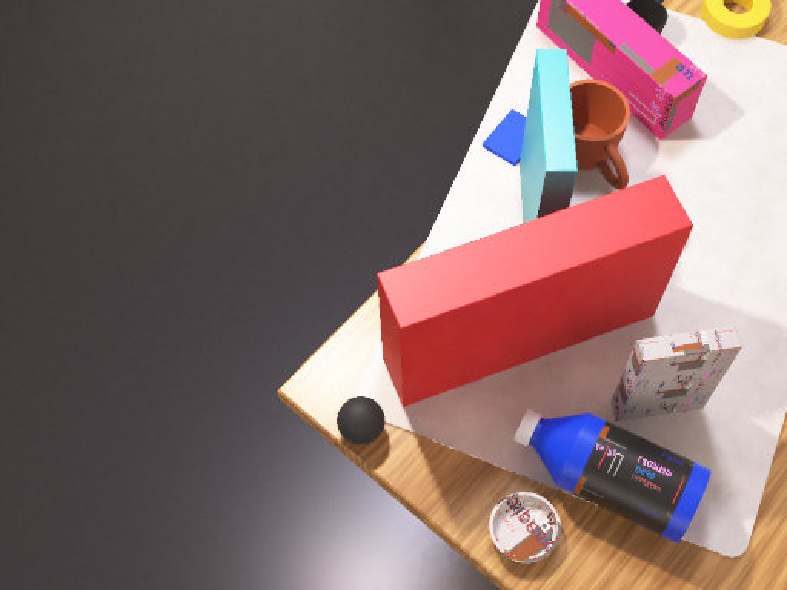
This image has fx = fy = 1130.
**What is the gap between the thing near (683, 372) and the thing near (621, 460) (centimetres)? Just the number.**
1.9

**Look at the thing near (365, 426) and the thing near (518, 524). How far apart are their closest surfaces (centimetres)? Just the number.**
11.7

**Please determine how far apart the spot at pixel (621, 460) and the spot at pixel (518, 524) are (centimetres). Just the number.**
11.1

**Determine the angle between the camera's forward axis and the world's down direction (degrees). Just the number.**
26

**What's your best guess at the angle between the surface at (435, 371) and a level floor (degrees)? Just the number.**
90

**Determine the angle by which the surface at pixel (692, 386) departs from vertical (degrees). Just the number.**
0

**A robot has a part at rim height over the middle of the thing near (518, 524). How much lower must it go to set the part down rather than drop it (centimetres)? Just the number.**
1.3

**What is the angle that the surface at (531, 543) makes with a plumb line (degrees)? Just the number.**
90

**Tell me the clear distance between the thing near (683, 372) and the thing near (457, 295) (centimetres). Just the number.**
6.3

